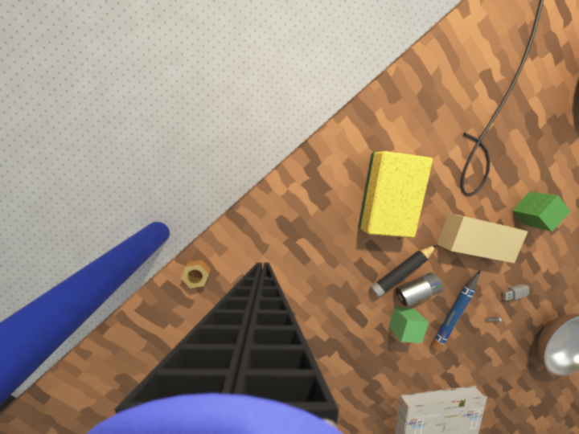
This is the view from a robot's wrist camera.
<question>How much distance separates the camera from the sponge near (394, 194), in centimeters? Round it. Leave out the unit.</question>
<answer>27</answer>
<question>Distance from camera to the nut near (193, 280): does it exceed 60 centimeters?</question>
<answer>No.</answer>
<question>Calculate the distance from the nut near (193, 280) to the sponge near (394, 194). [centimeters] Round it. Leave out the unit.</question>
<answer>24</answer>
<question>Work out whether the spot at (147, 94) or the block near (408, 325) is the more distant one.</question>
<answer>spot at (147, 94)</answer>
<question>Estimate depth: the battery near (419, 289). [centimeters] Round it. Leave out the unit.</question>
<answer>31</answer>
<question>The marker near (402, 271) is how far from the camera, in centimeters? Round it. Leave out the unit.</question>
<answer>31</answer>
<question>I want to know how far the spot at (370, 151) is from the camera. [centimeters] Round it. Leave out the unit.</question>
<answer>29</answer>
